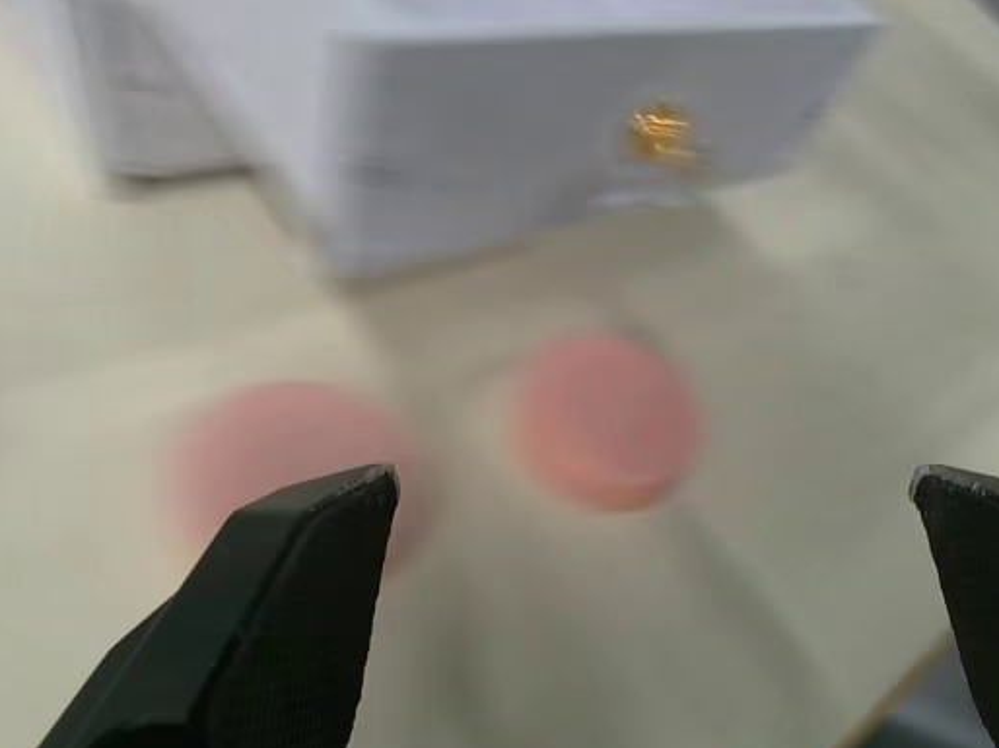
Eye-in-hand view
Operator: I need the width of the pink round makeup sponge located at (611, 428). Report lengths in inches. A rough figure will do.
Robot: 2in
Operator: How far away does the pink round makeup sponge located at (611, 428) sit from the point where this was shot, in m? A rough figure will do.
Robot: 0.22m
